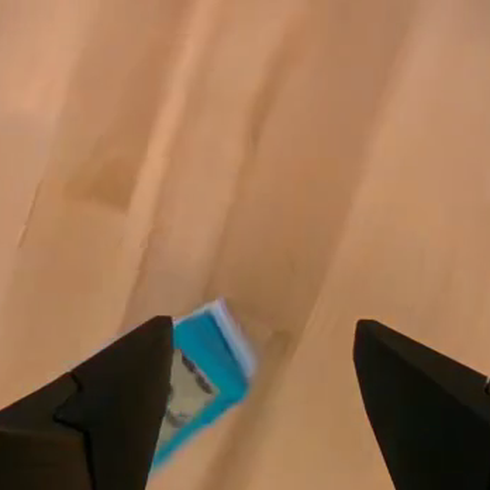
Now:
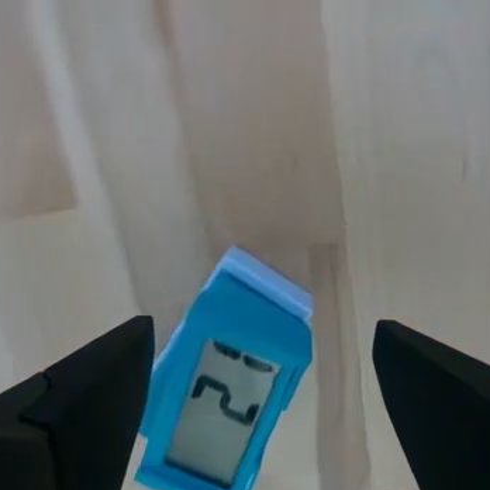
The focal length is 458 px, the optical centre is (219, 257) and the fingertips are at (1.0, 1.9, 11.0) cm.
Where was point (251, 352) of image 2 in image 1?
[203, 371]
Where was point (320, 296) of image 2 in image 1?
[264, 363]
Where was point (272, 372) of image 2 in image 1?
[210, 394]
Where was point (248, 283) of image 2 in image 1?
[219, 326]
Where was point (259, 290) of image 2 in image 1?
[223, 334]
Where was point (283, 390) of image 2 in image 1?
[213, 411]
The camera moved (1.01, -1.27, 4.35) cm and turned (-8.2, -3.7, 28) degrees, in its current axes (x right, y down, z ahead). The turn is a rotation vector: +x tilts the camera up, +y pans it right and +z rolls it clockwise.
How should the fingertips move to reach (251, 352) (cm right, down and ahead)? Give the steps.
In image 1: (203, 371)
Lens distortion: small
With the camera's turn undone = (203, 371) rotated by (8.2, 3.7, -28) degrees = (270, 293)
Disparity in y = 293 − 352 = -59 px
Pixels from centre = 293 − 257 = 36 px
Depth = (focal length × move down − pixels from centre × move ahead) / disparity = (458 × (-1.27) − 36 × 4.35) / (-59) = (-581.66 − 156.6) / (-59) = -738.26 / (-59) = 12.5 cm
Right of the camera = (x − centre x) × depth / focal length = (251 − 219) × 12.5 / 458 = 0.9 cm
Down from the camera = (y − centre y) × depth / focal length = (352 − 257) × 12.5 / 458 = 2.6 cm
From the fingertips = (right, down, depth) − fingertips = (0.9, 2.6, 12.5) − (1.0, 1.9, 11.0) = (-0.1, 0.7, 1.5) cm
Would closing now pinch that exact spot? maybe
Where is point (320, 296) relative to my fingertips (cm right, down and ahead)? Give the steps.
In image 1: (264, 363)
Lens distortion: small
With the camera's turn undone = (264, 363) rotated by (8.2, 3.7, -28) degrees = (321, 259)
Disparity in y = 259 − 296 = -37 px
Pixels from centre = 259 − 257 = 2 px
Depth = (focal length × move down − pixels from centre × move ahead) / disparity = (458 × (-1.27) − 2 × 4.35) / (-37) = (-581.66 − 8.7) / (-37) = -590.36 / (-37) = 16.0 cm
Right of the camera = (x − centre x) × depth / focal length = (320 − 219) × 16.0 / 458 = 3.5 cm
Down from the camera = (y − centre y) × depth / focal length = (296 − 257) × 16.0 / 458 = 1.4 cm
From the fingertips = (right, down, depth) − fingertips = (3.5, 1.4, 16.0) − (1.0, 1.9, 11.0) = (2.5, -0.5, 5.0) cm
Would closing now pinch that exact spot? no
